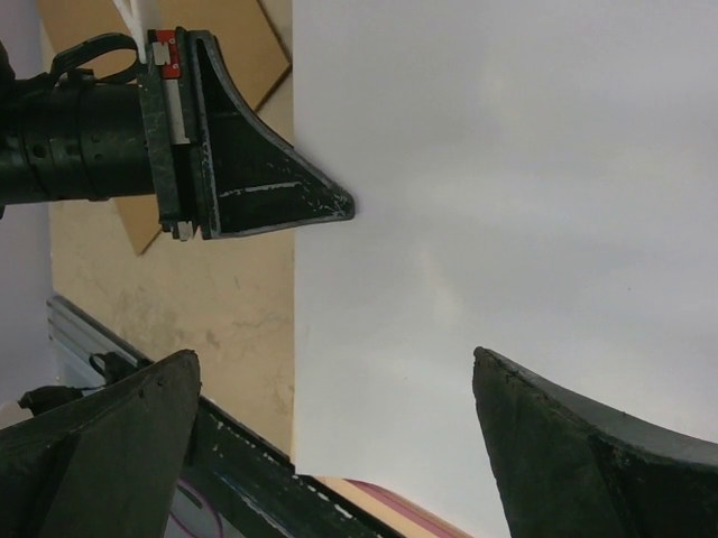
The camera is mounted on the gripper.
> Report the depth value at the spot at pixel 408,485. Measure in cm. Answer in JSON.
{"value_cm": 35.5}
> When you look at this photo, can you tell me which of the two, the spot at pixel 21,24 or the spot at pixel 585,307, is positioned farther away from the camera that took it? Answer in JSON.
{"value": "spot at pixel 21,24"}
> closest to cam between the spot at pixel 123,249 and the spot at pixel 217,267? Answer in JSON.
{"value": "spot at pixel 217,267"}
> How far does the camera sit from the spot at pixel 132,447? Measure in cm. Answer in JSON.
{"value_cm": 9.7}
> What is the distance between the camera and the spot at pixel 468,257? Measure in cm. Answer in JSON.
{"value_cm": 30.2}
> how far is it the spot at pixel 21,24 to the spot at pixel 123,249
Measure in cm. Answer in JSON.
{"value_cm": 34.7}
